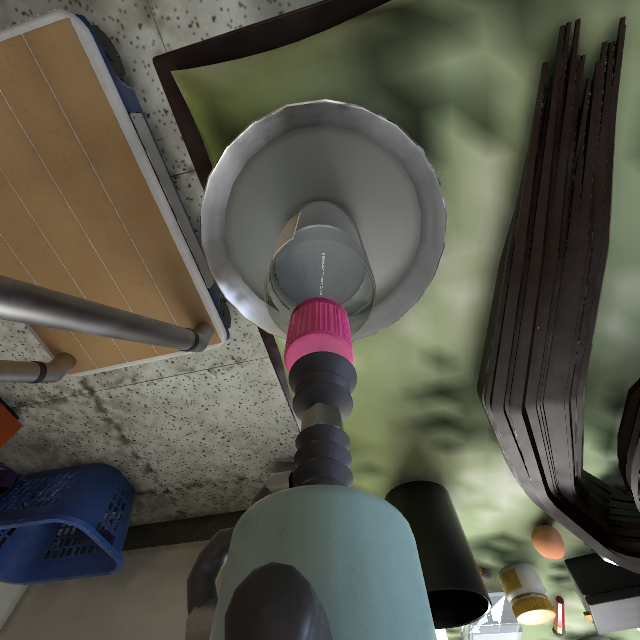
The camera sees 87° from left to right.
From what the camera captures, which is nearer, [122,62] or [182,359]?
[122,62]

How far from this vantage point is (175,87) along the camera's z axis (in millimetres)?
284

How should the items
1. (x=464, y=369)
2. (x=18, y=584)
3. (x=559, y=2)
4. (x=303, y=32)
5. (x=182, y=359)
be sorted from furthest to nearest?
(x=18, y=584) → (x=182, y=359) → (x=464, y=369) → (x=303, y=32) → (x=559, y=2)

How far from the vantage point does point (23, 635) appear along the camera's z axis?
1336 mm

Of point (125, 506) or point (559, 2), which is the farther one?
point (125, 506)

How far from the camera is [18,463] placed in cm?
140.6

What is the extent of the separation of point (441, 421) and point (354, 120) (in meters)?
0.319

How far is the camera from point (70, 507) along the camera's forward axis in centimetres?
119.5

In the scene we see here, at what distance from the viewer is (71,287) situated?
0.845 m

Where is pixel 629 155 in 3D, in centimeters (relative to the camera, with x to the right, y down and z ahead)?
(22.8, -12.1, 24.9)

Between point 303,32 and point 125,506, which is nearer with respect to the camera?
point 303,32

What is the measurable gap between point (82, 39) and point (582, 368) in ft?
2.972

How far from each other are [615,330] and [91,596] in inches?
78.42

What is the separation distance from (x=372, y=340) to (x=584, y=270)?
0.590ft

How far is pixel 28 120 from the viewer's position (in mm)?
664

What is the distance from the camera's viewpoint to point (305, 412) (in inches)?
4.13

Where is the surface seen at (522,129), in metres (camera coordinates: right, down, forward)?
(0.146, -0.137, 0.243)

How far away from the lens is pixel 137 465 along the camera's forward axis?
1.406m

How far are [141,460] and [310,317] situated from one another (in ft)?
5.118

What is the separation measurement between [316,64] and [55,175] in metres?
0.748

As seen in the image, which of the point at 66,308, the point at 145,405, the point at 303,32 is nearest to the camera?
the point at 303,32

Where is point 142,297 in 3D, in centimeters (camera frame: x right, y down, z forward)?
(-45.0, -5.7, 85.7)

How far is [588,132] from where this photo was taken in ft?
0.764
